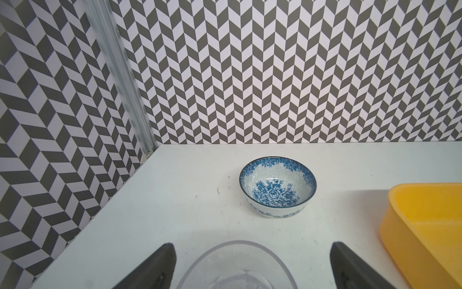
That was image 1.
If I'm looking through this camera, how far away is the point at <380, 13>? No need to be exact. Around 0.35 metres
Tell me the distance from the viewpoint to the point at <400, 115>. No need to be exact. Around 0.46 metres
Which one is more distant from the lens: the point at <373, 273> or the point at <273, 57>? The point at <273, 57>
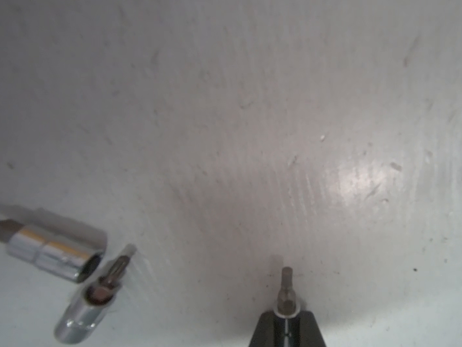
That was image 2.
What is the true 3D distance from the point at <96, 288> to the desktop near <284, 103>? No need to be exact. Around 0.09 metres
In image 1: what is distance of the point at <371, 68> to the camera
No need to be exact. Around 0.41 metres
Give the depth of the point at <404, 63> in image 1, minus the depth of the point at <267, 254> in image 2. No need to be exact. 0.32 metres
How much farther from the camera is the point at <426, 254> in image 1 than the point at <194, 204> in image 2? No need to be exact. 0.08 metres
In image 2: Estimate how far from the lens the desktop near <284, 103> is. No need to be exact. Around 0.06 metres
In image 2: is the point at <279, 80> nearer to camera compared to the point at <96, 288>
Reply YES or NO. YES
